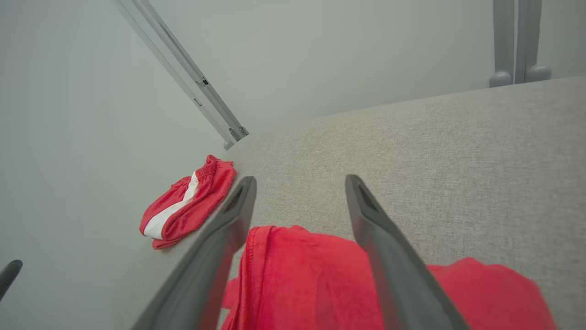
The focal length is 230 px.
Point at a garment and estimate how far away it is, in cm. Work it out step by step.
Pixel: (176, 216)
Edge pixels: (152, 237), (231, 164)
Apparent span = √((231 - 152)² + (237 - 164)²) = 108 px
True span ≈ 18.1 cm
Distance = focal length · true span / apparent span = 230 · 18.1 / 108 = 38.5 cm
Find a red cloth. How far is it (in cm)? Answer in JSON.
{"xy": [302, 288], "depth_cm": 15.9}
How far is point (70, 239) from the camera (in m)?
0.618
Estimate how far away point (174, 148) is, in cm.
84.9
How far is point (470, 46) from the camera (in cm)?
48.3
